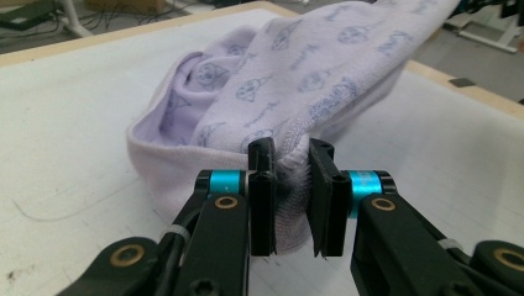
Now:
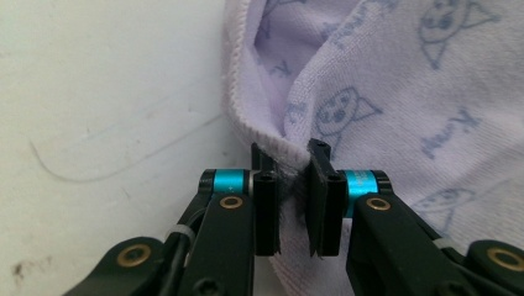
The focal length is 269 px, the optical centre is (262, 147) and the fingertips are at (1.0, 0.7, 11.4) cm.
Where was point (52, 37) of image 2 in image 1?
[26, 134]
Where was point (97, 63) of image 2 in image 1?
[61, 148]
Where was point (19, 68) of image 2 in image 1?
[1, 156]
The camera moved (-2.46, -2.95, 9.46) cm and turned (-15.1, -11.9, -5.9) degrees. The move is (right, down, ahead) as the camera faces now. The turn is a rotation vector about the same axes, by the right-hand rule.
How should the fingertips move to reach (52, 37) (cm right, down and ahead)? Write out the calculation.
Same point in image 1: (26, 134)
Lens distortion: small
With the camera's turn undone = (26, 134) rotated by (15.1, 11.9, 5.9) degrees = (107, 47)
Shift in x = 107 − 52 = 55 px
Pixels from centre = 107 − 262 = -155 px
Depth = (focal length × move right − pixels from centre × move ahead) ÷ shift = (269 × (-2.46) − (-155) × 9.46) ÷ 55 = (-661.74 − (-1466.3)) ÷ 55 = 804.56 ÷ 55 = 14.6 cm
Right of the camera ≈ -11.5 cm
Down from the camera ≈ -6.1 cm
From the fingertips = (right, down, depth) − fingertips = (-11.5, -6.1, 14.6) − (1.0, 0.7, 11.4) = (-12.5, -6.8, 3.2) cm
Between the fingers? no
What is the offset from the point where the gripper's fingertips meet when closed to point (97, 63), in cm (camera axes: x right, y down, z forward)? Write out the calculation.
Same point in image 1: (61, 148)
Lens distortion: small
With the camera's turn undone = (61, 148) rotated by (15.1, 11.9, 5.9) degrees = (136, 63)
Shift in x = 136 − 97 = 39 px
Pixels from centre = 136 − 262 = -126 px
Depth = (focal length × move right − pixels from centre × move ahead) ÷ shift = (269 × (-2.46) − (-126) × 9.46) ÷ 39 = (-661.74 − (-1191.96)) ÷ 39 = 530.22 ÷ 39 = 13.6 cm
Right of the camera = (x − centre x) × depth ÷ focal length = (97 − 262) × 13.6 ÷ 269 = -8.3 cm
Down from the camera = (y − centre y) × depth ÷ focal length = (63 − 147) × 13.6 ÷ 269 = -4.2 cm
From the fingertips = (right, down, depth) − fingertips = (-8.3, -4.2, 13.6) − (1.0, 0.7, 11.4) = (-9.3, -4.9, 2.2) cm
Between the fingers? no
